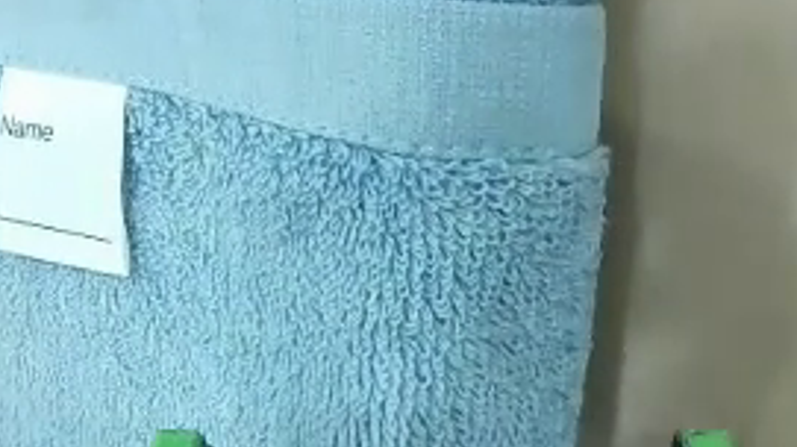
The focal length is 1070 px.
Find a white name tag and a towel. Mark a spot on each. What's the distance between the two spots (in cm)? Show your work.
White name tag: pixel (63, 174), depth ≈ 16.9 cm
Towel: pixel (236, 257), depth ≈ 15.6 cm
Difference in the image plane ≈ 3.4 cm
Depth difference = 16.9 - 15.6 = 1.3 cm
Straight-line distance = sqrt(difference in the image plane^2 + depth difference^2) = sqrt(3.4^2 + 1.3^2) = 3.6 cm
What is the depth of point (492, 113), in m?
0.133
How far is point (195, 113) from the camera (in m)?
0.153
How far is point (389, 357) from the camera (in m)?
0.144
